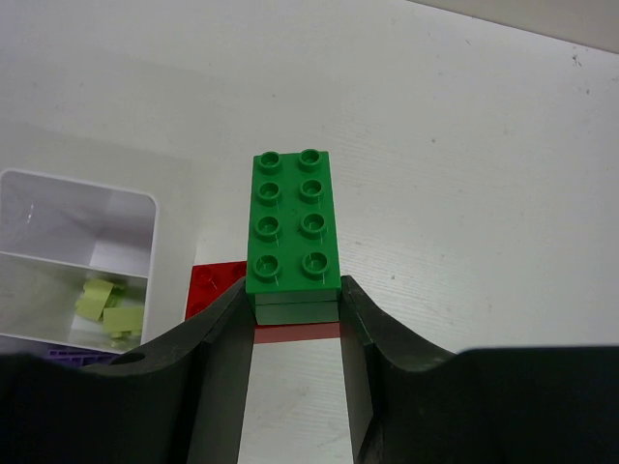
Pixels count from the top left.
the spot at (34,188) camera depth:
240 mm
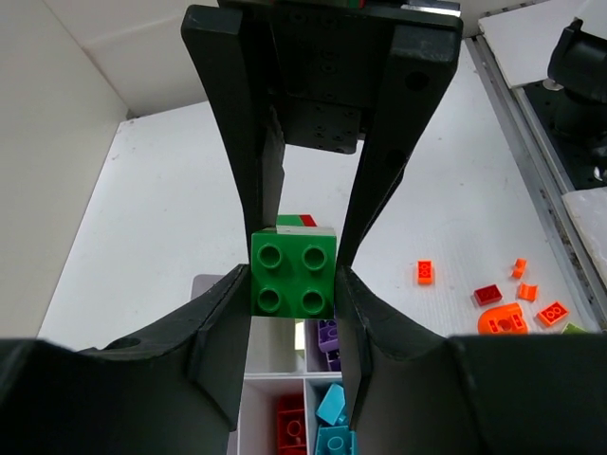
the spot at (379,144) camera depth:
136 mm
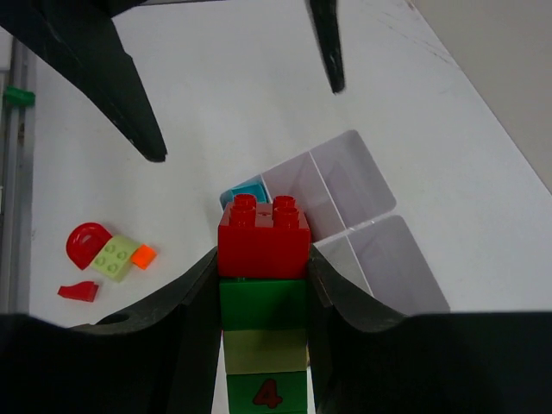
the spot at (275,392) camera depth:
136 mm
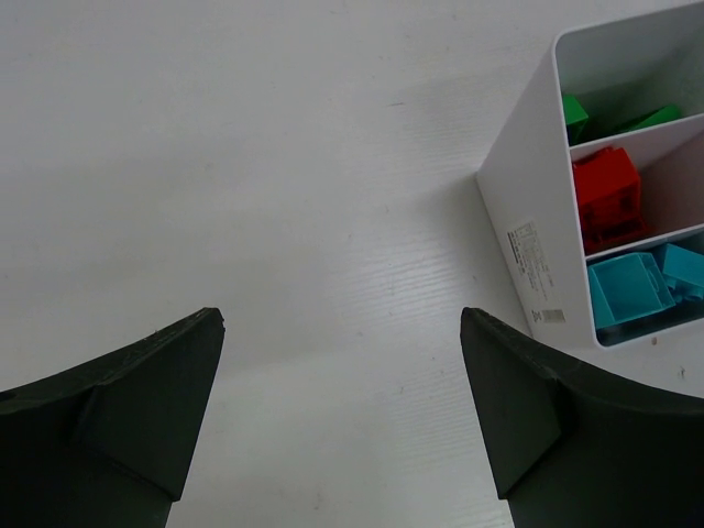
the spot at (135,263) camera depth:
295 mm
